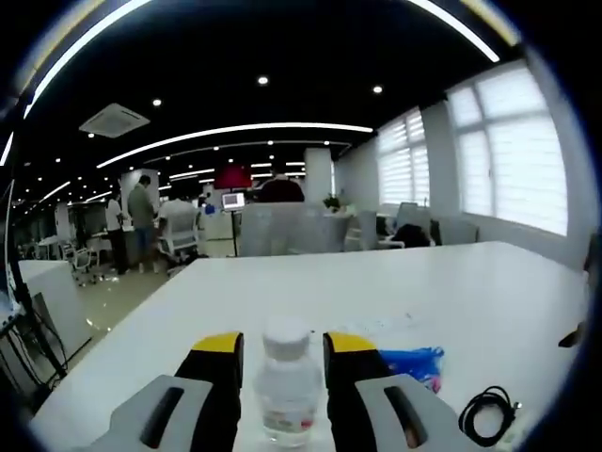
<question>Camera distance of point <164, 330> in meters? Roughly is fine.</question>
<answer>0.4 m.</answer>
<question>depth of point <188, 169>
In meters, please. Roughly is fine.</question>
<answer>5.1 m.</answer>
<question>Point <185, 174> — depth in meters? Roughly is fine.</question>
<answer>5.1 m.</answer>
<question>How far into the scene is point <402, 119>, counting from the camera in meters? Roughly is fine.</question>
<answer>3.2 m.</answer>
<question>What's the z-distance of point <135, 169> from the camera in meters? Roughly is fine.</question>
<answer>4.1 m.</answer>
